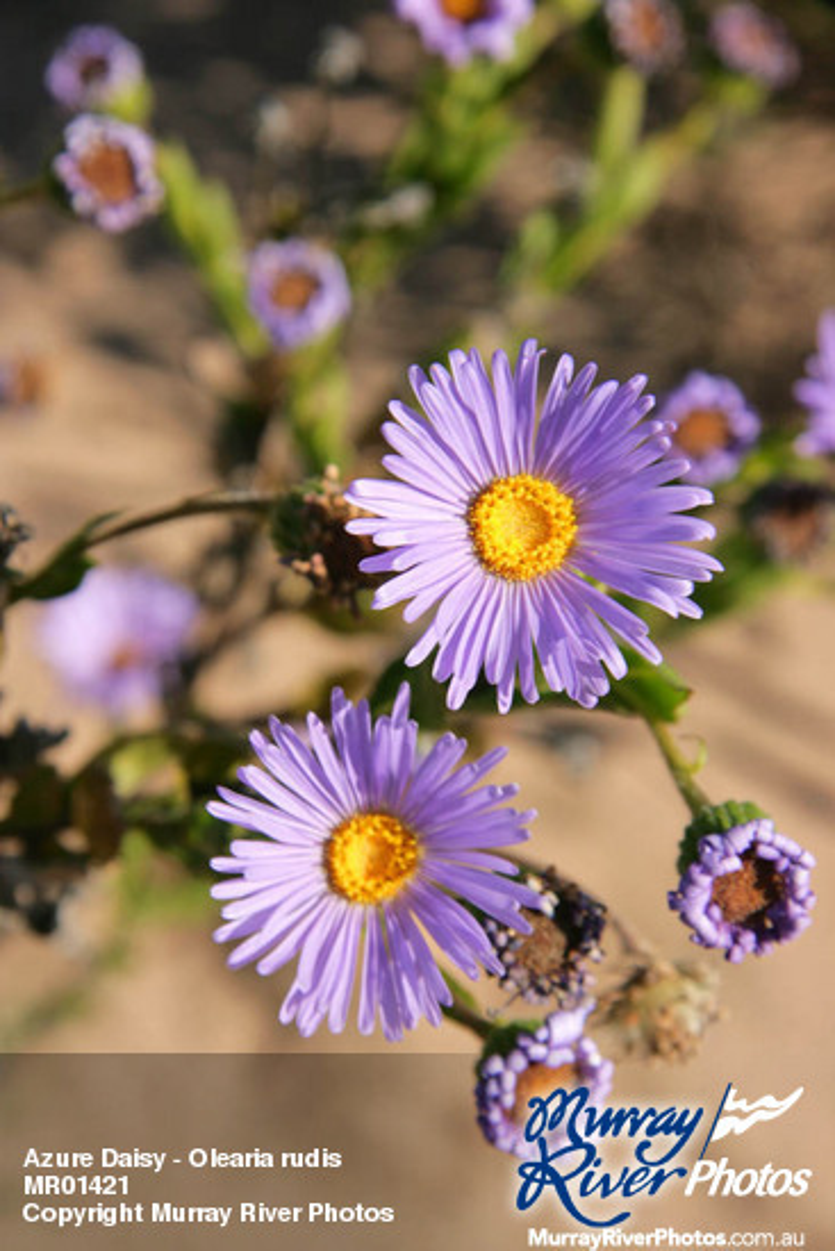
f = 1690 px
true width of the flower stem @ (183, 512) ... 0.2 cm
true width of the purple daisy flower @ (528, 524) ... 3.8 cm
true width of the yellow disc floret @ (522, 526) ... 1.2 cm
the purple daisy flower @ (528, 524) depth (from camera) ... 18.7 cm
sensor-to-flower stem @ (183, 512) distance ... 18.3 cm
